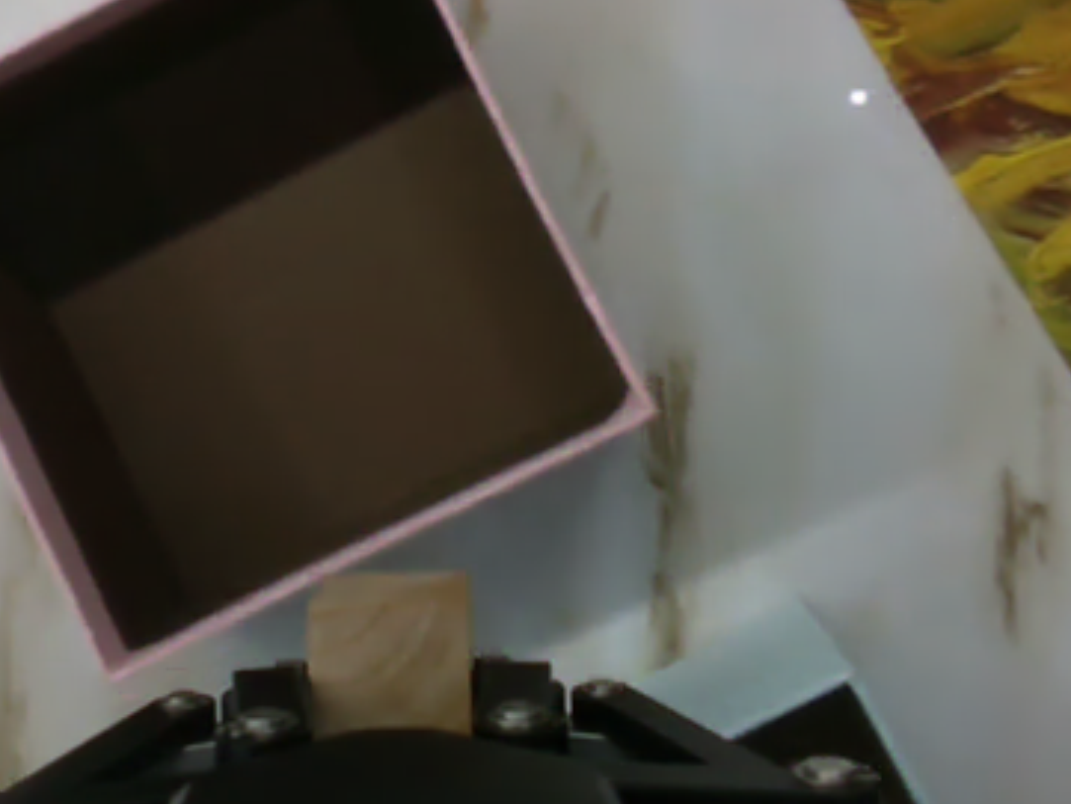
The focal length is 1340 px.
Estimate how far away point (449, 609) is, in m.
0.147
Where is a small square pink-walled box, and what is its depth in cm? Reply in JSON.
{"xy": [250, 277], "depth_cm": 38.0}
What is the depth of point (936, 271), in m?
0.362
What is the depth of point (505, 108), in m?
0.375
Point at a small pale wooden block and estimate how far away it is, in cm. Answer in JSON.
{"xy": [390, 621], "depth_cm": 14.6}
